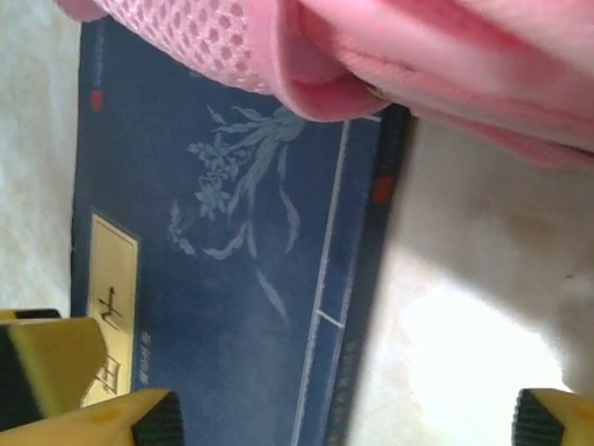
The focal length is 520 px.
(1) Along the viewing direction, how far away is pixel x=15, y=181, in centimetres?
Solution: 29.6 cm
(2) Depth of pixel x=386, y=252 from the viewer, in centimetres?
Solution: 12.3 cm
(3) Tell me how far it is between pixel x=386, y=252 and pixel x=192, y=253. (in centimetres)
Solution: 6.8 cm
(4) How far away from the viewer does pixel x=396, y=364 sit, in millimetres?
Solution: 126 mm
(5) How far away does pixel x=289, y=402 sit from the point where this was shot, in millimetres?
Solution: 147 mm
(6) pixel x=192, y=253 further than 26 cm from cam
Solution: no
